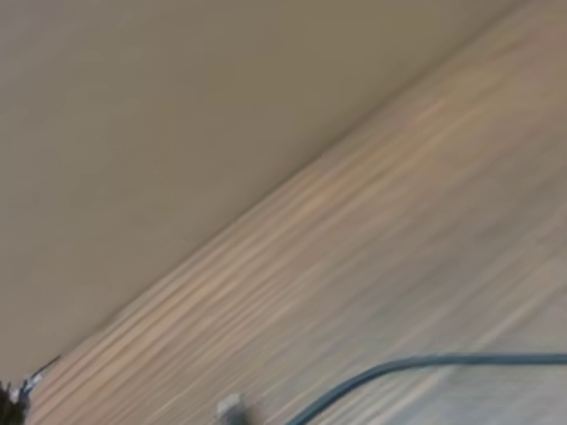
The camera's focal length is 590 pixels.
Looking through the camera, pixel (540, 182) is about 30.7 centimeters away.
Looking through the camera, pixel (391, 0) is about 34.0 centimeters away.
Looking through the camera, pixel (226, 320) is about 35.3 centimeters away.
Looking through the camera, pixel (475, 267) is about 29.9 centimeters away.
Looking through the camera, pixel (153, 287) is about 39.3 centimeters away.
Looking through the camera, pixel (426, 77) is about 38.5 centimeters away.
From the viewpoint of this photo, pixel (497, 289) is 28.8 centimeters away.
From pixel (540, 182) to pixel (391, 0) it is 13.5 centimeters.
